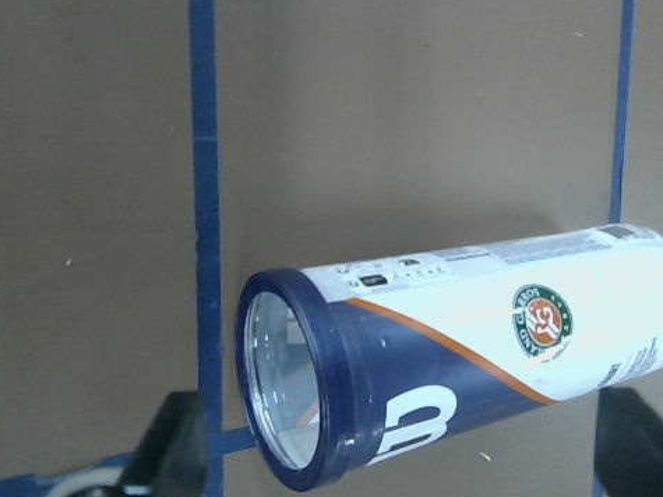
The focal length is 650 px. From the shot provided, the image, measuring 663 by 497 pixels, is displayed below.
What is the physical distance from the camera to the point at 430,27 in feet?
0.991

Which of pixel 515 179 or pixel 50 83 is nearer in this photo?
pixel 50 83

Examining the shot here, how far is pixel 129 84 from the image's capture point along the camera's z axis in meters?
0.238

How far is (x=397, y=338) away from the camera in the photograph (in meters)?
0.214

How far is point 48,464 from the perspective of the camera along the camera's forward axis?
0.236 m

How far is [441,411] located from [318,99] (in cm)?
13.8

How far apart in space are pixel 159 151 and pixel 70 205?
0.038 meters

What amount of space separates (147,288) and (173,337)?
0.073 ft

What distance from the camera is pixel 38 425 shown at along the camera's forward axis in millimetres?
234

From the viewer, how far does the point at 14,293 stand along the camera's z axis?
0.226m

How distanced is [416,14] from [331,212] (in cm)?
10.1

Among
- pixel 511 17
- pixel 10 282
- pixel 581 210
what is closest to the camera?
pixel 10 282

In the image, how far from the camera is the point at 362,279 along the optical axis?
22.5 cm

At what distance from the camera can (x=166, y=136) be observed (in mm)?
247

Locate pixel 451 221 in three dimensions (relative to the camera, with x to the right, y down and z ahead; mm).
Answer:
(59, -13, 316)

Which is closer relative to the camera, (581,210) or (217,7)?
(217,7)

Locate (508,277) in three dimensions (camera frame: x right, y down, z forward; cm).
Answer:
(6.9, 1.1, 25.0)

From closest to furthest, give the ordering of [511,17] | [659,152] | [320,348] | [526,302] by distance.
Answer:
1. [320,348]
2. [526,302]
3. [511,17]
4. [659,152]

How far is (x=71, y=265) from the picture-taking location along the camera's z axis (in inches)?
9.23

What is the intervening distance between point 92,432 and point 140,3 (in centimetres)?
15.9

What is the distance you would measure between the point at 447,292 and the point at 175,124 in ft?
0.394

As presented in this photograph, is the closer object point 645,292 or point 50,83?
point 50,83

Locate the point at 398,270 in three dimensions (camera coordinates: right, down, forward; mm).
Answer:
(24, 8, 235)
